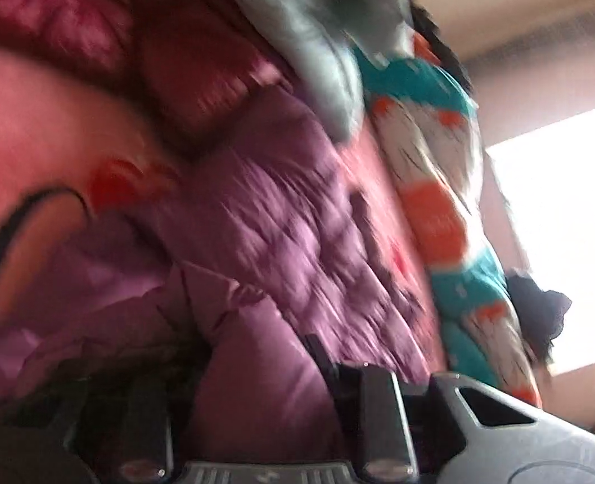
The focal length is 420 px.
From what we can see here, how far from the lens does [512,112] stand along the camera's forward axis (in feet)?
7.264

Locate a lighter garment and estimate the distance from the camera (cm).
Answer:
[303, 7], 24.9 cm

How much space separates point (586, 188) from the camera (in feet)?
6.507

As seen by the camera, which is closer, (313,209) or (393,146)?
(313,209)

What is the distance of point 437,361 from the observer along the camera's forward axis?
79.2cm

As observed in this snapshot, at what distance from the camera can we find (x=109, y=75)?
21.4 centimetres

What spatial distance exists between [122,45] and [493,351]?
97.1 centimetres

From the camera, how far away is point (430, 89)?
0.995 meters

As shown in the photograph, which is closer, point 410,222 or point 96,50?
point 96,50

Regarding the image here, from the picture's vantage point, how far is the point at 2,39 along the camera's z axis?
150mm

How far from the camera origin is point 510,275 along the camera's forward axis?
3.963 feet

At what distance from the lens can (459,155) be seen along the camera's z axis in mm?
1070

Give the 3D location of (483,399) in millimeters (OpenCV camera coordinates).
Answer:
(41, 34, 82)

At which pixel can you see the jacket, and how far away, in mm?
(269, 243), 232 mm

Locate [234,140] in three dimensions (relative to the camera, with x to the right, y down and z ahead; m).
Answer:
(-0.040, -0.065, 0.264)

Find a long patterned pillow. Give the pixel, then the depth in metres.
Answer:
(444, 204), 0.946 metres

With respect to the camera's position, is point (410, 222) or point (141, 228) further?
point (410, 222)

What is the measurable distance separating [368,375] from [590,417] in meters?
2.473

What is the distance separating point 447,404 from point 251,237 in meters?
0.157

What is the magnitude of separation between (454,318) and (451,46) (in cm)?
206.6
